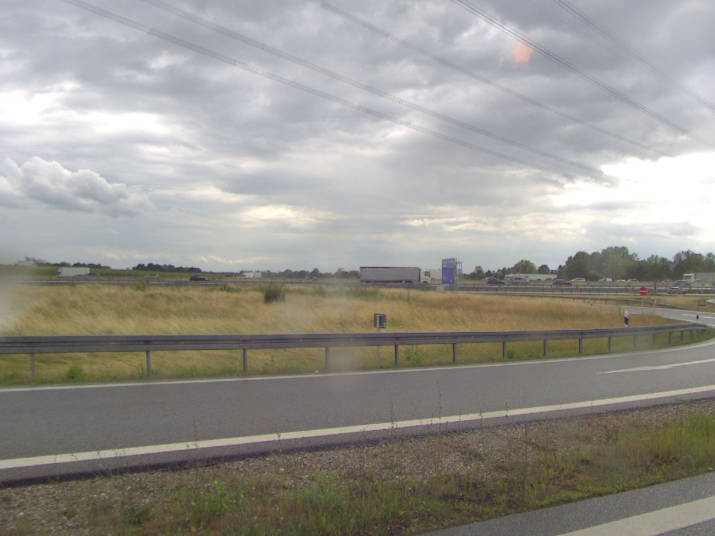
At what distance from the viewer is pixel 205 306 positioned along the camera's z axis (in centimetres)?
3463

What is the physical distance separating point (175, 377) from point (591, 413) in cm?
715

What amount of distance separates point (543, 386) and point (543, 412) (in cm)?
209

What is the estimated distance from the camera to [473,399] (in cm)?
794

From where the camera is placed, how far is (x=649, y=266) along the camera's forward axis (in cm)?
5260

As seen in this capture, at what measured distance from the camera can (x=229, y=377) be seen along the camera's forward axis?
33.8ft

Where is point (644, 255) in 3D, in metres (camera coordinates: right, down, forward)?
(26.00, -1.04, 52.75)

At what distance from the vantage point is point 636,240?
173ft

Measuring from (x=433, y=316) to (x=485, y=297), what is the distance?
21.9 metres

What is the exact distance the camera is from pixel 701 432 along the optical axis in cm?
645

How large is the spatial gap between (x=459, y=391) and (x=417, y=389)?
748 millimetres

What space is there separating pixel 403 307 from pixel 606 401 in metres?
22.4

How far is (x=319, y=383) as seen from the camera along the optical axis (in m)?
9.71

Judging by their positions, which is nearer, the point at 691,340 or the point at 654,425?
the point at 654,425

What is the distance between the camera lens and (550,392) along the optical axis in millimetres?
8658

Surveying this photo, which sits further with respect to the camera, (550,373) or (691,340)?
(691,340)

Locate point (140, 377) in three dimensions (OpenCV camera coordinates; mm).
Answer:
(-3820, 1864, 10175)

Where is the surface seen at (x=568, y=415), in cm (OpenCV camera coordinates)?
(270, 181, 737)

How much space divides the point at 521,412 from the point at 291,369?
18.8ft

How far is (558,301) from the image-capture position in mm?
48745

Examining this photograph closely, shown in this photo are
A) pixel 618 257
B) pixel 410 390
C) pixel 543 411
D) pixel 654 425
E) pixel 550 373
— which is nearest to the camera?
pixel 654 425

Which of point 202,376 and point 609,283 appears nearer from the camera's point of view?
point 202,376

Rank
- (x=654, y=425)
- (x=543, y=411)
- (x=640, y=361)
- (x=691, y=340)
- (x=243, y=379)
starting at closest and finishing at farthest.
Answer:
(x=654, y=425) → (x=543, y=411) → (x=243, y=379) → (x=640, y=361) → (x=691, y=340)
